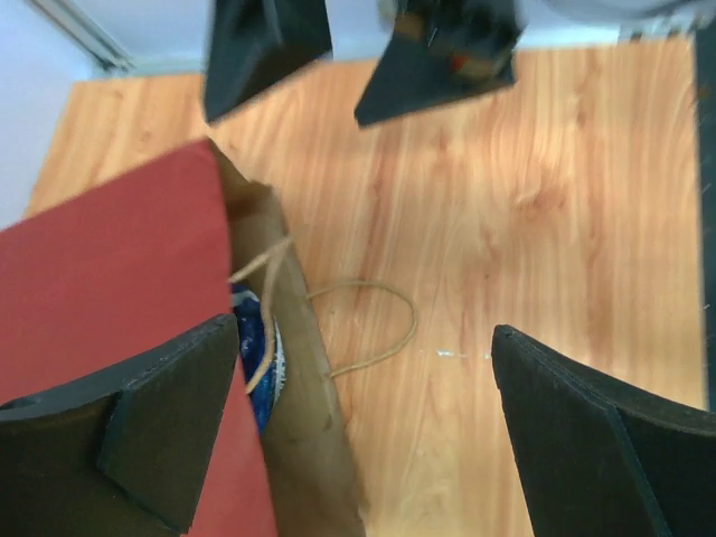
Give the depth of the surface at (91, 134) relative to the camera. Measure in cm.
Roughly 53.8 cm from the viewpoint.
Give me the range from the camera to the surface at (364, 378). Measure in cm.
Roughly 36.3 cm from the viewpoint.
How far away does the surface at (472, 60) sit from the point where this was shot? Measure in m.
0.156 m, roughly.
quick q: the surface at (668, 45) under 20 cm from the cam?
Nope
